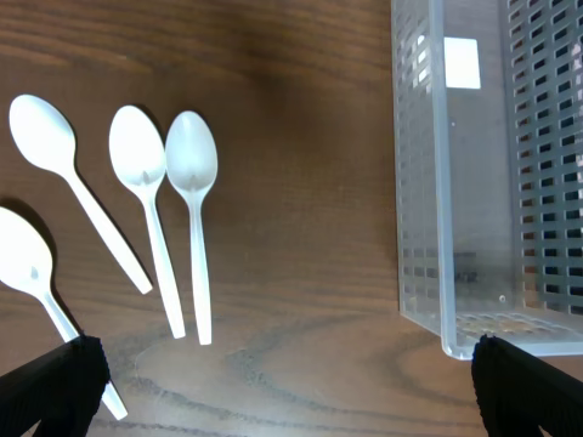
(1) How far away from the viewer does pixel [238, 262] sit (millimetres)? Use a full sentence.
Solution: Pixel [238, 262] has a depth from the camera of 297 mm.
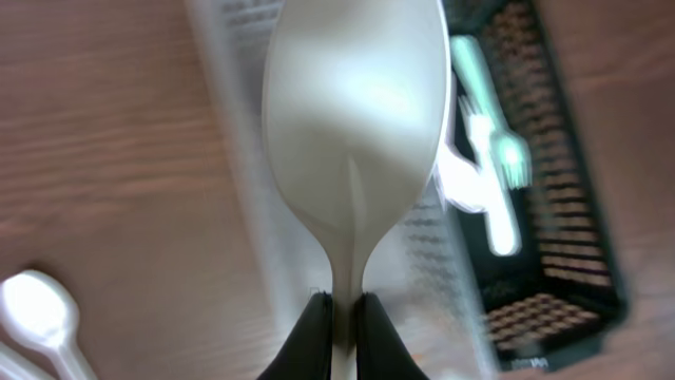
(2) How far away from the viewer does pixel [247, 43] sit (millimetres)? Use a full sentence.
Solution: Pixel [247, 43] has a depth from the camera of 317 mm.
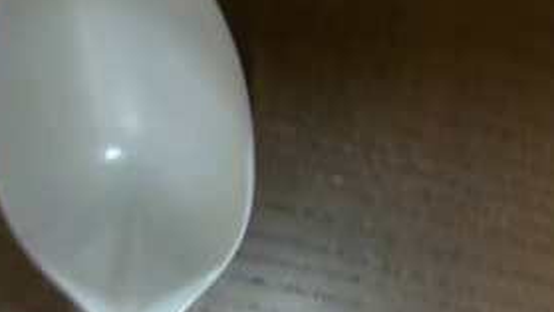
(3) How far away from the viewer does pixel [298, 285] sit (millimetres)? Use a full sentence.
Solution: Pixel [298, 285] has a depth from the camera of 111 mm.
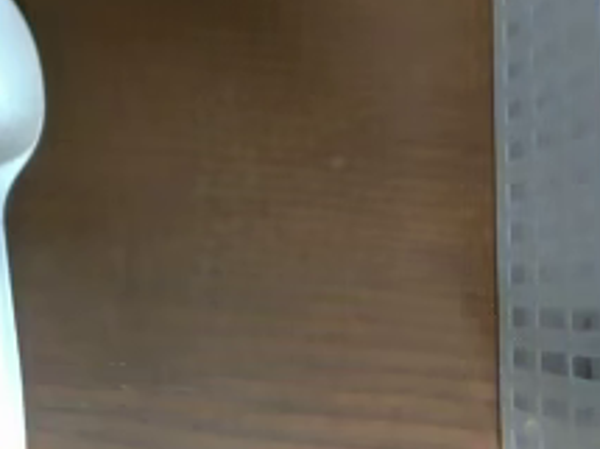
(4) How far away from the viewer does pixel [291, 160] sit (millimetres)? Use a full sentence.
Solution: Pixel [291, 160] has a depth from the camera of 306 mm.
